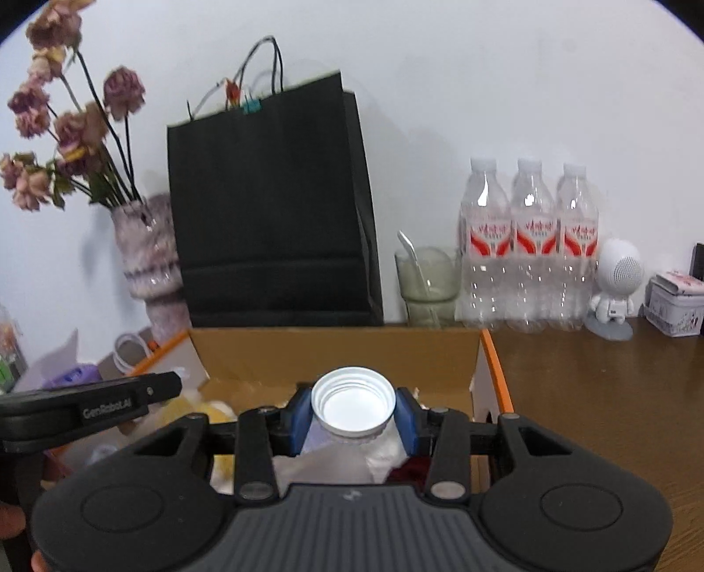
which farther point column 542, row 69 vs the white plastic screw cap @ column 353, row 403:
point column 542, row 69
the brown wooden bench @ column 594, row 396 depth (inches):
10.4
farther one between point column 606, row 337 and point column 100, row 289:
point column 100, row 289
depth reading for the spoon @ column 425, row 281 (inches):
16.1
distance from point column 542, row 69 to the white plastic screw cap @ column 353, row 403 (inches):
18.7
the brown wooden bench @ column 594, row 396 to the spoon @ column 425, row 281 dist (inches):
9.9
